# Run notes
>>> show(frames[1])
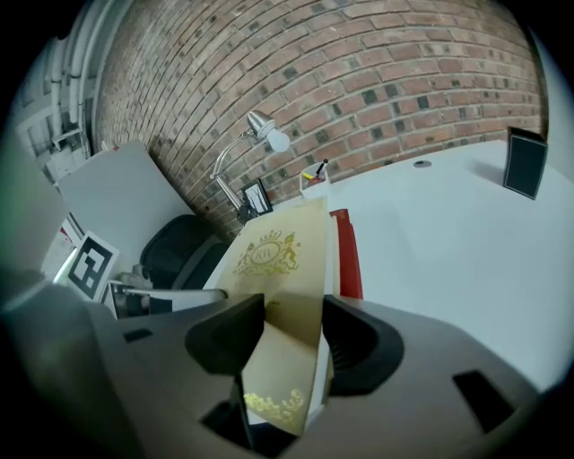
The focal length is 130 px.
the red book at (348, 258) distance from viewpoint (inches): 6.5
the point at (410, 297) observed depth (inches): 5.1
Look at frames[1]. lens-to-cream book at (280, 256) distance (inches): 4.9
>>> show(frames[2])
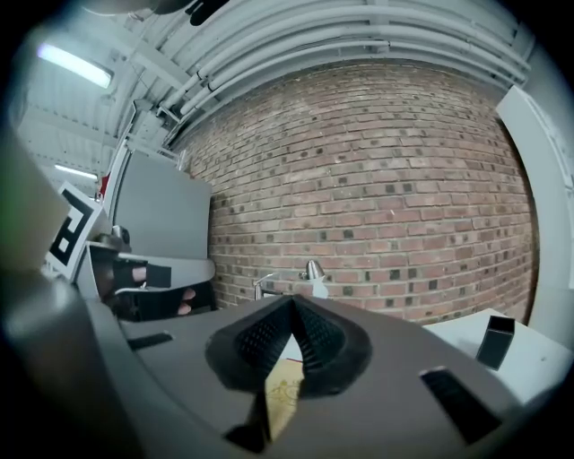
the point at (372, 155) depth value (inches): 20.0
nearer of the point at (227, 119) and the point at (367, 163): point at (367, 163)
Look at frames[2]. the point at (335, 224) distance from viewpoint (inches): 21.4
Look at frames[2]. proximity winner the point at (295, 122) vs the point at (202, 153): point at (295, 122)
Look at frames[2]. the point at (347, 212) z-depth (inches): 21.0
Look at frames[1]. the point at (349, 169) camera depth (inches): 17.4
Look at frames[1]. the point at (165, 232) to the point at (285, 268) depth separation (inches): 14.3
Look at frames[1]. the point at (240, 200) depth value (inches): 15.7
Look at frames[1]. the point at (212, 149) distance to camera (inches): 19.0
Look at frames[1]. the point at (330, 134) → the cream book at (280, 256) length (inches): 17.4
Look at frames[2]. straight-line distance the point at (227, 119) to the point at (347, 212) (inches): 49.5
